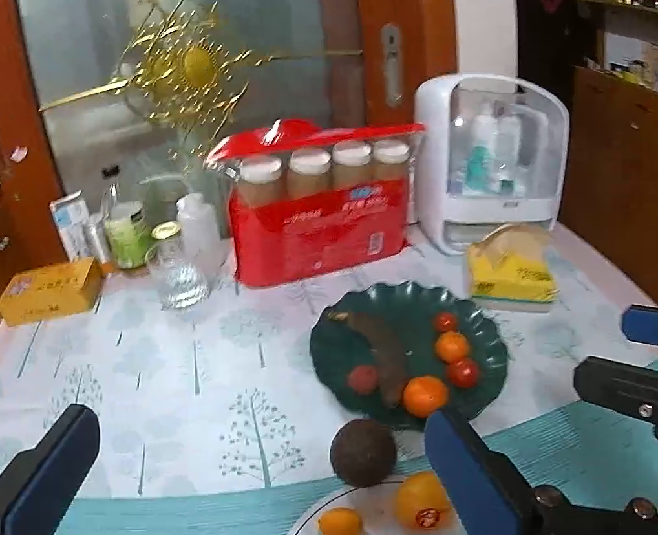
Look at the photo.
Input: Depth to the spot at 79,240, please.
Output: 61.8 cm.
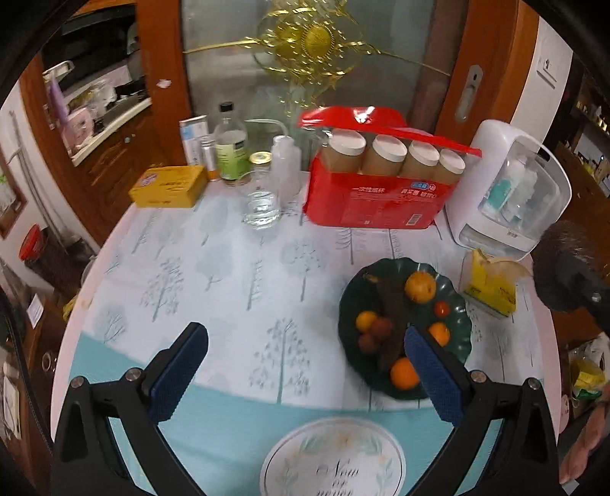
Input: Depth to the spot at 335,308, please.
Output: 36.3 cm.
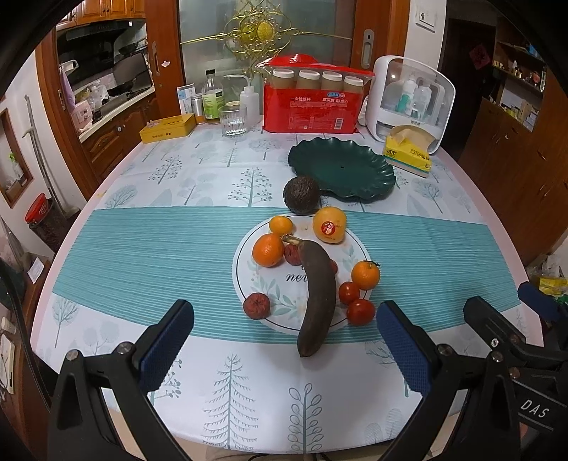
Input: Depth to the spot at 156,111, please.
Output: 156.2 cm.
